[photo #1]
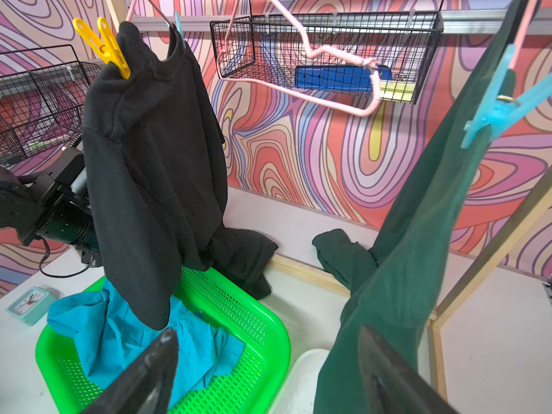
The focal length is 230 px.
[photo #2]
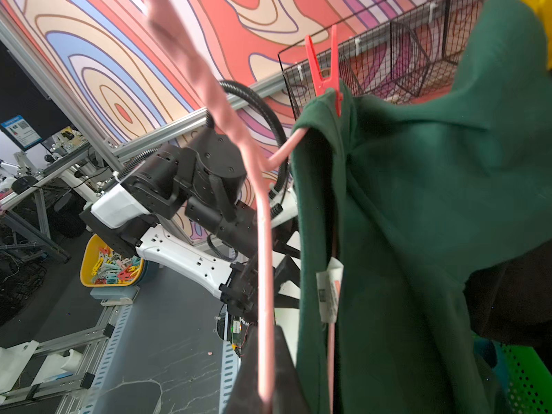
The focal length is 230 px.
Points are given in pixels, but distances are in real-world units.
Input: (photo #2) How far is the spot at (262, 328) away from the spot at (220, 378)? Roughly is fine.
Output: 53 cm
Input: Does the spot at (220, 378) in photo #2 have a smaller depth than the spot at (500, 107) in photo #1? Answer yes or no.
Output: no
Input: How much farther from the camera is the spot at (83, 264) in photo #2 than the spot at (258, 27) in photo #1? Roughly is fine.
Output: 21 cm
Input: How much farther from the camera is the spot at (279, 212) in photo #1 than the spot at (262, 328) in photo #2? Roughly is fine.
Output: 66 cm
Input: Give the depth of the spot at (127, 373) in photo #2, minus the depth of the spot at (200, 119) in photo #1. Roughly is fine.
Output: 8 cm
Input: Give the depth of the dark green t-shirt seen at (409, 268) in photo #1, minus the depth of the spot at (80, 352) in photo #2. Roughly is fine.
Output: -52 cm
